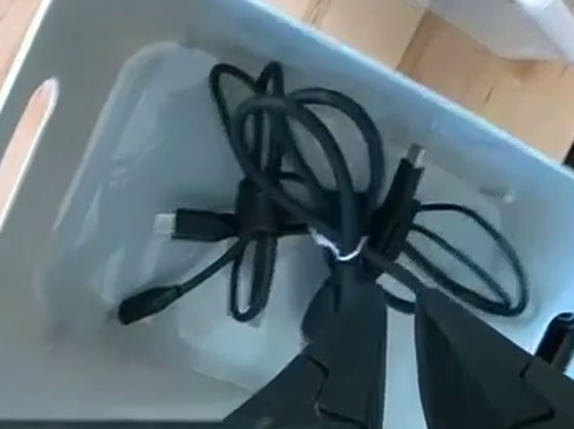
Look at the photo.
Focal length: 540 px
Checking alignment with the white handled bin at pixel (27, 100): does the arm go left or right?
left
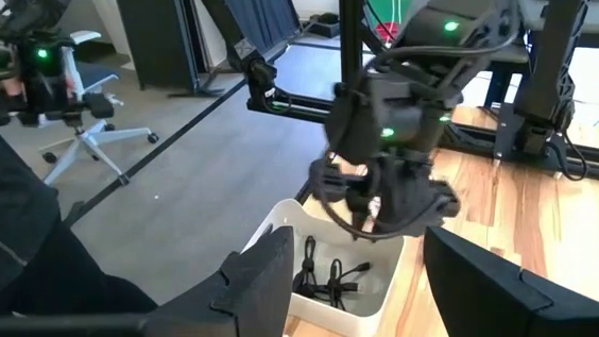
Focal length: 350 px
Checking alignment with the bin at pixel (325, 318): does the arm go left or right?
left
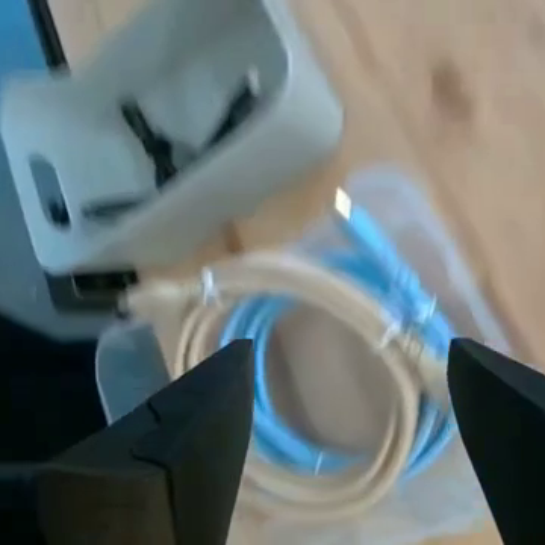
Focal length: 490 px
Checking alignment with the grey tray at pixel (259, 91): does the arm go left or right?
left
